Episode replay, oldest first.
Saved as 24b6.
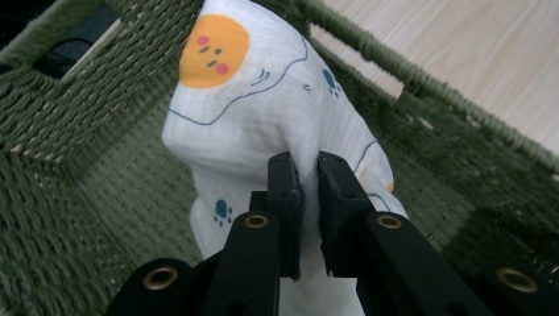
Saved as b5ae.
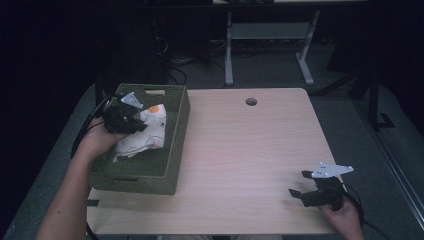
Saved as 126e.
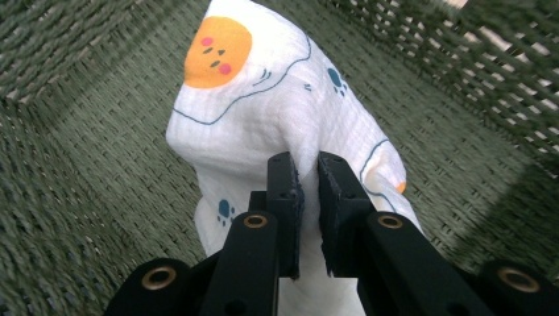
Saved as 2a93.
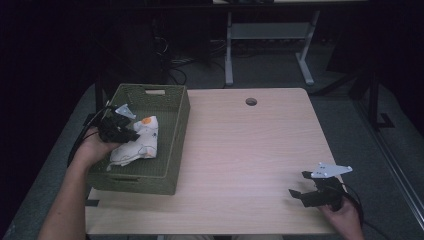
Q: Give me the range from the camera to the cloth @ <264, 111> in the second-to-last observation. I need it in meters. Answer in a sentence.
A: That's 0.105 m.
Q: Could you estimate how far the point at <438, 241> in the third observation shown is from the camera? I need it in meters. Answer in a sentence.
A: It's roughly 0.196 m from the lens.
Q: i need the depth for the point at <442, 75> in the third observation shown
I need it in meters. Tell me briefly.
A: Somewhere near 0.202 m.
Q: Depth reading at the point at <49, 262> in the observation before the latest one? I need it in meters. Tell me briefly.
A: Close to 0.163 m.
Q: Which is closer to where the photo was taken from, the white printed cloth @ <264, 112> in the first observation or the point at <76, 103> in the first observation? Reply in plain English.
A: The white printed cloth @ <264, 112> in the first observation, by the look of it.
